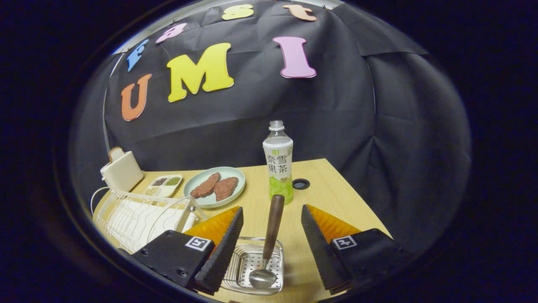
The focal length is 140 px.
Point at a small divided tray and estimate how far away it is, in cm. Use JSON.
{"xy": [163, 185], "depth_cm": 36.7}
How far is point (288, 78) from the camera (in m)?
0.48
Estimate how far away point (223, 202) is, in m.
0.30
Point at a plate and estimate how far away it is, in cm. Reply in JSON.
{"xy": [196, 180], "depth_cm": 40.3}
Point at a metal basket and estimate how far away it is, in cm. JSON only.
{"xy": [253, 253], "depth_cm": 17.1}
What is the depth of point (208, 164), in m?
0.60
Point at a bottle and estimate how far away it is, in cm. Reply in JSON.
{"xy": [277, 144], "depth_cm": 24.2}
